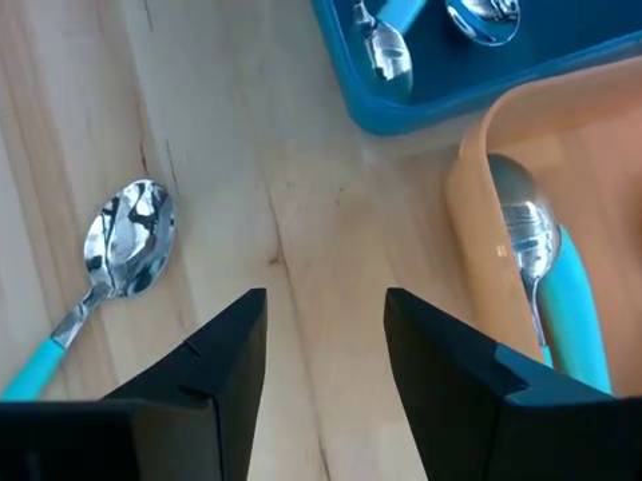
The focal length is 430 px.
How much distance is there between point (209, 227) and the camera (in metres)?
0.196

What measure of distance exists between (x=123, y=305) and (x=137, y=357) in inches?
0.97

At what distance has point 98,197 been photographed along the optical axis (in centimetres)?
19.5

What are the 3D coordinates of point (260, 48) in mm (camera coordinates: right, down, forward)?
(-28, -87, 197)

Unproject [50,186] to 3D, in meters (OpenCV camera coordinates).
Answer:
(-0.125, -0.025, 0.195)

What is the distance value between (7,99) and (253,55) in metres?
0.117

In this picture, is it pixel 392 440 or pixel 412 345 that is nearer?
pixel 412 345

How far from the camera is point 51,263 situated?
19.4cm

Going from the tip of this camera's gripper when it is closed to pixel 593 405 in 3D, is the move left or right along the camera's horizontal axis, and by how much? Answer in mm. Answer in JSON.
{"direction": "right", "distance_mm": 24}

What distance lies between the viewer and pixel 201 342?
7.4cm

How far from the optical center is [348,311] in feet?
0.639

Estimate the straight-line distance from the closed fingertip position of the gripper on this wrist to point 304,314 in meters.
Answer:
0.088

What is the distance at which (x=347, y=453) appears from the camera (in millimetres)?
194

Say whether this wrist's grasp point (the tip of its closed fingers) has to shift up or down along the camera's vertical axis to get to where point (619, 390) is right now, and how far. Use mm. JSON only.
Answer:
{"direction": "down", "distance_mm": 46}

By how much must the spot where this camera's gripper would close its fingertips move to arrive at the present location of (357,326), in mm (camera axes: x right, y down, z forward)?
(11, 19, 85)

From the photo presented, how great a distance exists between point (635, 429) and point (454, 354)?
0.033 meters

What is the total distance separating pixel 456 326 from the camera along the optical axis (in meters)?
0.086

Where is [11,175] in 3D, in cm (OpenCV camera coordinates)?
(-14.4, -3.0, 19.5)

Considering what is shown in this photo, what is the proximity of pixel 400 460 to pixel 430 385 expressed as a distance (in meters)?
0.132

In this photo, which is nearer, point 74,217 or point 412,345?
point 412,345

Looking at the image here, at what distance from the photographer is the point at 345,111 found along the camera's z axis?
7.75 inches

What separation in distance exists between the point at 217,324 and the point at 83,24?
0.187m

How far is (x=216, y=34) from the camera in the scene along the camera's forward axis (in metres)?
0.197

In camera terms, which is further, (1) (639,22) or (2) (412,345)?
(1) (639,22)

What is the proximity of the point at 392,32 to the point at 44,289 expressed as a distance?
19.3cm
